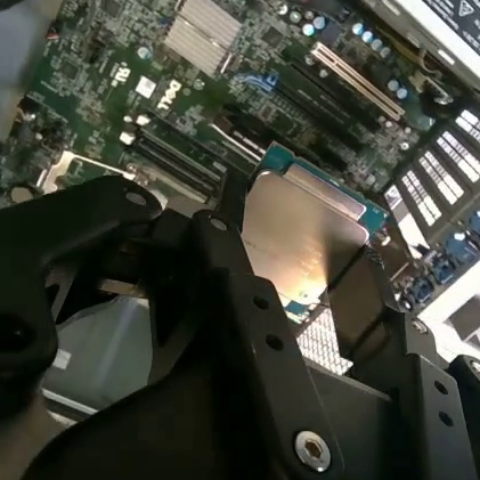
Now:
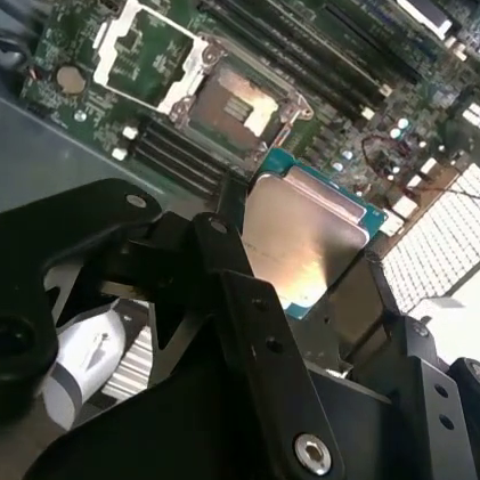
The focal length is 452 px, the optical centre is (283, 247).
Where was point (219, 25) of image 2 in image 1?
[146, 159]
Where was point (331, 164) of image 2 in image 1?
hidden
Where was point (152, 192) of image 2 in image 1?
hidden
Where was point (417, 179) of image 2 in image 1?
hidden
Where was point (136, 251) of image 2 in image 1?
on the gripper
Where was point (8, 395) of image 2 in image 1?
on the gripper
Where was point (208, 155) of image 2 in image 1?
hidden
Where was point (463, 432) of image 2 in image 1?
on the gripper
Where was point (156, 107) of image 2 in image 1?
hidden
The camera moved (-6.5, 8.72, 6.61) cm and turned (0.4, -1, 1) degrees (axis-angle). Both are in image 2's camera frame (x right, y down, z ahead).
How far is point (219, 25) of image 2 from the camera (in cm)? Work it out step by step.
Match in image 1: (146, 159)
Lens distortion: small
Without the rotation = (146, 159) rotated by (-0.4, 1, -1) degrees = (153, 165)
Disparity in y = 165 - 25 = 140 px
Pixels from centre = 165 - 247 = -82 px
Depth = (focal length * move down - pixels from centre * move ahead) / disparity = (452 * 8.72 - (-82) * 6.61) / 140 = (3941.44 - (-542.02)) / 140 = 4483.46 / 140 = 32.0 cm
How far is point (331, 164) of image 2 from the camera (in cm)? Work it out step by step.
Match in image 1: hidden, so can't triangulate
Depth ~ 37.3 cm
